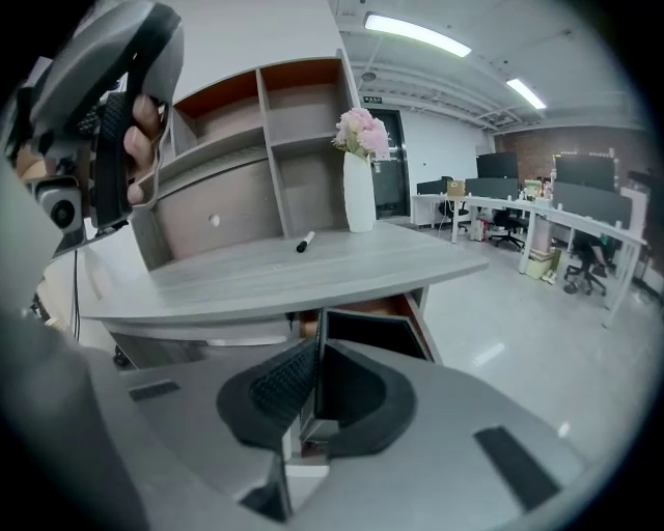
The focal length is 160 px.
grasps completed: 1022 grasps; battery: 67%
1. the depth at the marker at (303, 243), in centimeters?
About 31.7 cm
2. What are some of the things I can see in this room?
Desks, shelves, flowers, office chairs, ceiling lights
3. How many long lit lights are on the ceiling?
There are two long lit lights on the ceiling.
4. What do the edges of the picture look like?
Dark corners with fisheye distortion
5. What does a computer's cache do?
It keeps frequently used data close at hand so it can be accessed faster.
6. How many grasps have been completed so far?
1022 grasps
